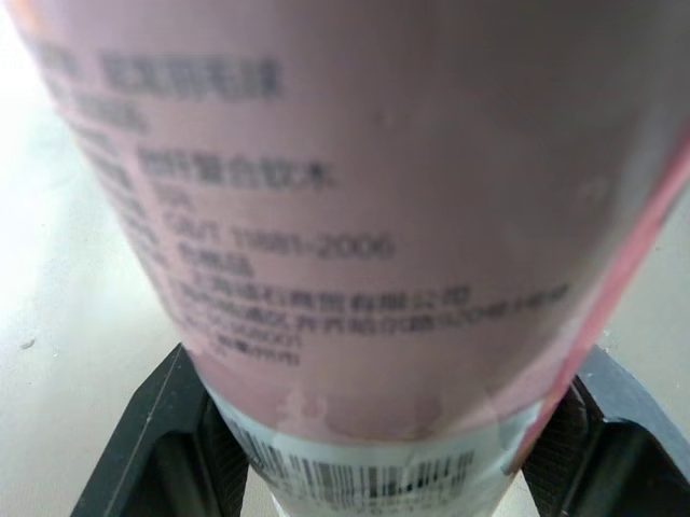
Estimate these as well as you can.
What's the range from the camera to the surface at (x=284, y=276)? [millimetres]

Approx. 45 millimetres

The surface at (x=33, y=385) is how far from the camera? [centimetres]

Approx. 12.0 centimetres

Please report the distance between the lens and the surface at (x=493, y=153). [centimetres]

Approx. 3.8 centimetres

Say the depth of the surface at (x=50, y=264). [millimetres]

Approx. 139 millimetres

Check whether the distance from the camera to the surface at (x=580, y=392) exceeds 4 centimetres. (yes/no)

Yes

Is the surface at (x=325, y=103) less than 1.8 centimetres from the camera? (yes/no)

No

